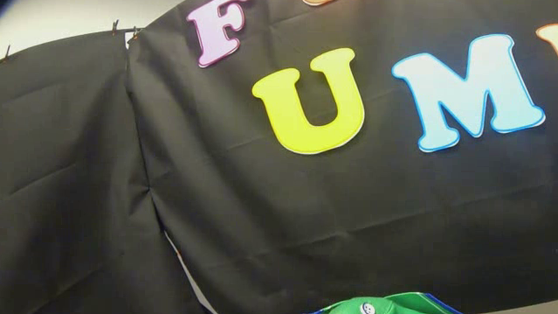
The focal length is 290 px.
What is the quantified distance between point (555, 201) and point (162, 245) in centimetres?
124.0

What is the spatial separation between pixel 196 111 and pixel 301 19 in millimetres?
470

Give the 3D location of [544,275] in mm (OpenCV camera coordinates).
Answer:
(750, 367, 486)

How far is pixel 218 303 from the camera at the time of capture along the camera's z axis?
887 mm

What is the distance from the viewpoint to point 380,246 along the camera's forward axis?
2.437 feet

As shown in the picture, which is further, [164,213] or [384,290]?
[164,213]

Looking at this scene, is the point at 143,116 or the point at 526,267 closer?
the point at 526,267

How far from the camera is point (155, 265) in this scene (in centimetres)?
85.6

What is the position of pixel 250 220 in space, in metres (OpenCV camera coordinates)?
(-0.097, 0.226, 0.889)

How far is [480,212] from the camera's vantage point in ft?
1.994

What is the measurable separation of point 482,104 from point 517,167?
21.4 cm

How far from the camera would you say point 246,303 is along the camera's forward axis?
865 mm

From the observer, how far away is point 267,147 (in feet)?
2.881

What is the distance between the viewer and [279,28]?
2.770ft

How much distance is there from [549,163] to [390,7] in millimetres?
674

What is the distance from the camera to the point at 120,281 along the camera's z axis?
74.8cm

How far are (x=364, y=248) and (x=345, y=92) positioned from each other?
0.524m

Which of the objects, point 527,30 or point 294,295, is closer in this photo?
point 527,30

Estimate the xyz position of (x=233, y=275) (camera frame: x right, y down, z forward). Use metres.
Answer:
(-0.173, 0.443, 0.884)

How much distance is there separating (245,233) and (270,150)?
31.0 centimetres

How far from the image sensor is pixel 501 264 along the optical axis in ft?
1.839
